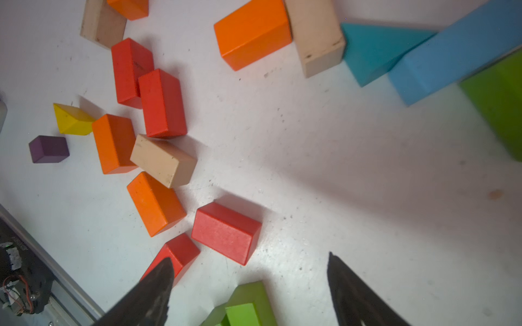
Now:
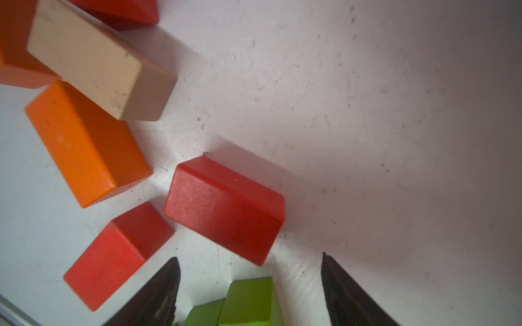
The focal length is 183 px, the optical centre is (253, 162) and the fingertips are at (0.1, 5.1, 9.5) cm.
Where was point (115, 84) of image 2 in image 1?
[167, 171]
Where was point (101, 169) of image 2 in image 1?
[160, 214]
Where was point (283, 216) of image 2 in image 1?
[260, 234]
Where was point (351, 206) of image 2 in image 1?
[303, 226]
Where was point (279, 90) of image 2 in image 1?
[251, 160]
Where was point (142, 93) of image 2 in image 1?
[180, 173]
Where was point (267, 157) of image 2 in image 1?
[249, 199]
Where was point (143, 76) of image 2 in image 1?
[180, 165]
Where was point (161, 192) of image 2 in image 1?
[191, 226]
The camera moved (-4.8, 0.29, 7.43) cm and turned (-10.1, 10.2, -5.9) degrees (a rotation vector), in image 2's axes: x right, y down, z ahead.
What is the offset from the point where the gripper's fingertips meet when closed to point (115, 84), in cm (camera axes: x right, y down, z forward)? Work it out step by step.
In image 1: (167, 171)
Lens distortion: small, but non-square pixels can throw off triangulation
Depth by eye ≈ 8.8 cm
Right of the camera ≈ -6.7 cm
Down from the camera ≈ -3.5 cm
Offset = (right, down, depth) - fingertips = (-6.7, -3.5, 8.8) - (0.1, 5.1, 9.5) = (-6.8, -8.6, -0.7) cm
Between the fingers? no
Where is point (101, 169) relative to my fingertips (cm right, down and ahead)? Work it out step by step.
In image 1: (160, 214)
Lens distortion: small, but non-square pixels can throw off triangulation
Depth by eye ≈ 9.7 cm
Right of the camera = (x - centre x) · depth / focal length = (101 - 253) · 9.7 / 183 = -8.1 cm
Down from the camera = (y - centre y) · depth / focal length = (169 - 162) · 9.7 / 183 = 0.4 cm
Offset = (right, down, depth) - fingertips = (-8.1, 0.4, 9.7) - (0.1, 5.1, 9.5) = (-8.2, -4.7, 0.2) cm
Between the fingers? no
